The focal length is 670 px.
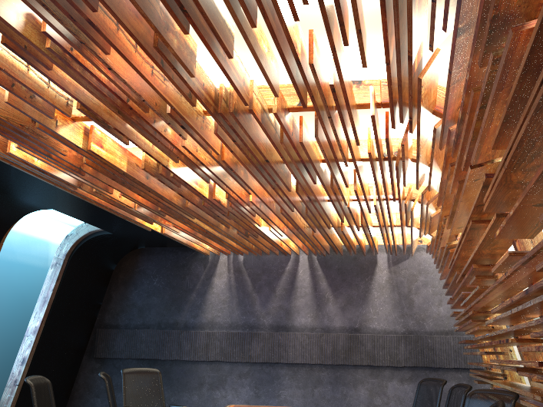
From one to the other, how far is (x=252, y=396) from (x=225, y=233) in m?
2.94

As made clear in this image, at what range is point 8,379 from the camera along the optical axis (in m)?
10.6

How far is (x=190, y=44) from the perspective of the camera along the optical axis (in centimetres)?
367

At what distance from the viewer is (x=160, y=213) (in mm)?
7699

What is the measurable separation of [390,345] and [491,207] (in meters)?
6.95

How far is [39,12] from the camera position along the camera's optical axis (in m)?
3.04

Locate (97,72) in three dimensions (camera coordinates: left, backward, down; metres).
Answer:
(0.99, -3.79, -0.75)

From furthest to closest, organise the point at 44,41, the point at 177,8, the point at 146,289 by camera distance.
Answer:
the point at 146,289
the point at 44,41
the point at 177,8

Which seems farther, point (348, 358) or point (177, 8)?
point (348, 358)

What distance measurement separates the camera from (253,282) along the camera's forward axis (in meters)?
11.0

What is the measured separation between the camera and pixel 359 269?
10.7m

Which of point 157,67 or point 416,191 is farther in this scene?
point 416,191

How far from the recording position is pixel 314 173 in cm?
602

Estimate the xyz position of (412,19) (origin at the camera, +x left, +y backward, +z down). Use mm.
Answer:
(-638, -2985, -832)

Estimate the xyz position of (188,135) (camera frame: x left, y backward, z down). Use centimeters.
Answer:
(64, -518, -53)

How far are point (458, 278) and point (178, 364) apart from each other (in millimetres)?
5724

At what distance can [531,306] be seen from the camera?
3.40 metres

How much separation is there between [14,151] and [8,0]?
2491mm

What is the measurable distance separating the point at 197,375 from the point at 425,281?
3832 millimetres

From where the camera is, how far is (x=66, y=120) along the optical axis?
4973 millimetres

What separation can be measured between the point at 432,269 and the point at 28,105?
744 cm

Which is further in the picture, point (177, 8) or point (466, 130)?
point (466, 130)

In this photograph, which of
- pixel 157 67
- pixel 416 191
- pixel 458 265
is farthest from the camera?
pixel 416 191
